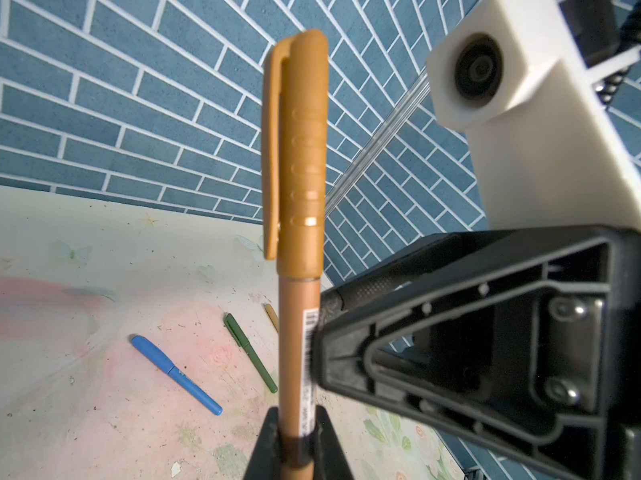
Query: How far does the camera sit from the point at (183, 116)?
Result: It's about 16.8 inches away.
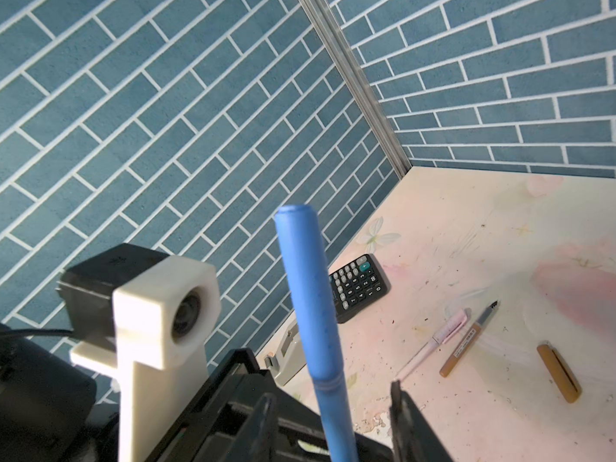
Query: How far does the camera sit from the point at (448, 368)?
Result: It's about 14.6 inches away.
